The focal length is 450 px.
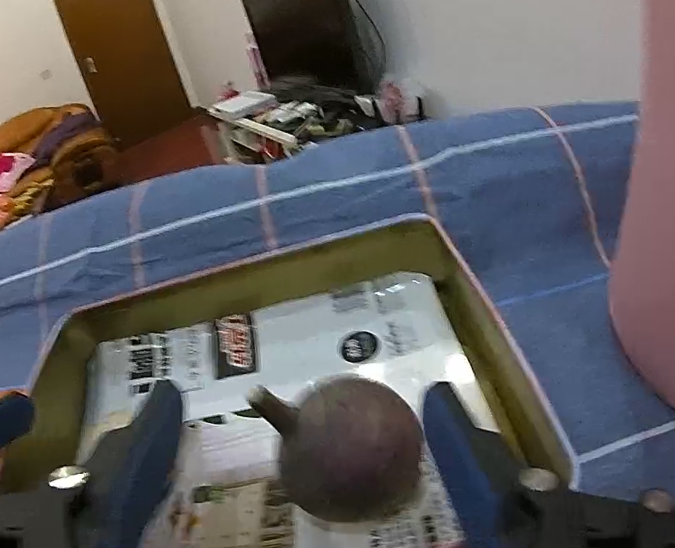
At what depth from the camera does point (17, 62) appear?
2927mm

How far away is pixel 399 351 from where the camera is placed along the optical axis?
0.202 meters

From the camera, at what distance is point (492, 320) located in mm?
144

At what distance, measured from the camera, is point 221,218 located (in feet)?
0.828

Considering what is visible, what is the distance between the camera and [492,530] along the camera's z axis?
0.066 meters

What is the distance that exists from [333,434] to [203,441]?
0.090m

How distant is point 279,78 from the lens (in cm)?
186.0

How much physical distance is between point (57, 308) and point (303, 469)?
0.767ft

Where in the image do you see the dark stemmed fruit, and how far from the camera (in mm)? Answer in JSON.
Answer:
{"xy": [352, 459], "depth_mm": 116}

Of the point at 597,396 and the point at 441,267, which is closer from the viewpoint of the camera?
the point at 597,396

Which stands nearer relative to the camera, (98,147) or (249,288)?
(249,288)

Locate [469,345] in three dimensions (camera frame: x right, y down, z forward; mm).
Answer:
(58, 31, 190)

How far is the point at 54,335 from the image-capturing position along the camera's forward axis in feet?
0.634

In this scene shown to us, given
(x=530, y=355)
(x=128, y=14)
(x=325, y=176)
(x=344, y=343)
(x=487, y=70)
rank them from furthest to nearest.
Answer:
(x=128, y=14), (x=487, y=70), (x=325, y=176), (x=344, y=343), (x=530, y=355)

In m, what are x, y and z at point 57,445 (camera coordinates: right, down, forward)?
(-0.132, 0.083, 0.171)

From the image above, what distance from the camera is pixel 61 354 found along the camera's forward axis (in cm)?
19.5

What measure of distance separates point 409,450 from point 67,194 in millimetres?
3353

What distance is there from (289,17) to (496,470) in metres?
1.770
